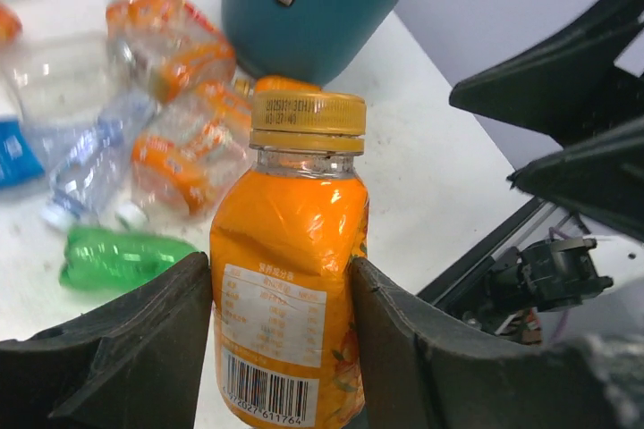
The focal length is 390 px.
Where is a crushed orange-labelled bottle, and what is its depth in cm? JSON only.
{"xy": [289, 223], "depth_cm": 11.7}
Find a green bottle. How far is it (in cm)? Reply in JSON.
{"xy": [113, 259], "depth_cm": 34.6}
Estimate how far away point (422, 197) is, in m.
0.60
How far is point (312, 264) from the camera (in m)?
0.11
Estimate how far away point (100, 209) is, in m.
0.40
